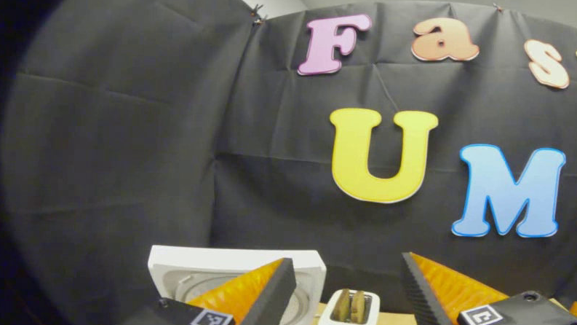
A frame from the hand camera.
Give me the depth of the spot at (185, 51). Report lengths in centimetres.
roughly 77.3 cm
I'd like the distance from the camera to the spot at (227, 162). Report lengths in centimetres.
roughly 96.1 cm
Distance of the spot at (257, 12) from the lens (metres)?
roughly 1.055 m
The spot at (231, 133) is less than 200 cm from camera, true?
yes
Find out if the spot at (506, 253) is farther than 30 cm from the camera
yes
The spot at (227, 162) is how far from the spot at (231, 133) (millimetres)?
roughly 135 mm
